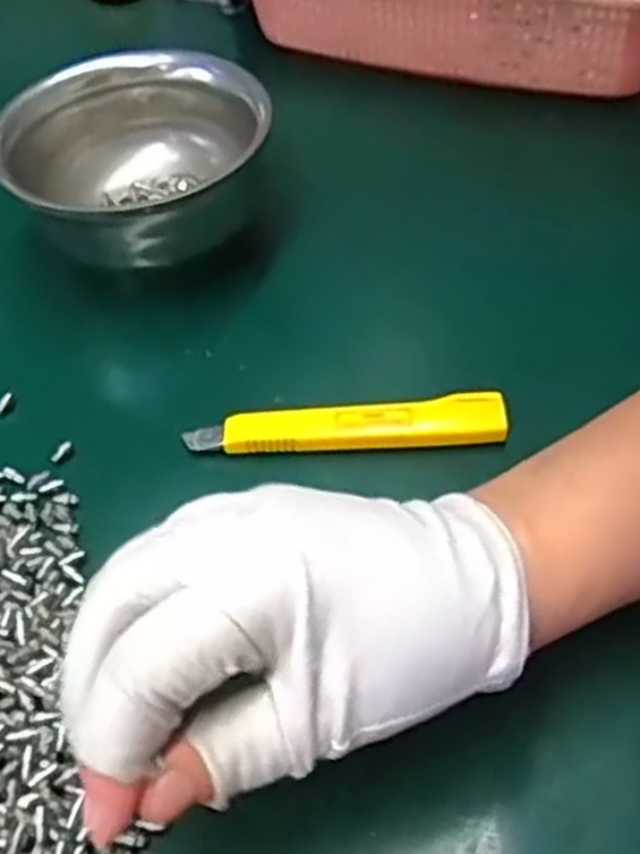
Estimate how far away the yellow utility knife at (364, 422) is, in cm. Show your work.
Opposite edges: (184, 443), (508, 416)
True size parallel to the image plane ≈ 13.3 cm
Apparent size = sqrt((508 - 184)^2 + (443 - 416)^2) = 325 px
Focal length ≈ 890 px
Distance = focal length * true size / apparent size = 890 * 13.3 / 325 = 36.4 cm
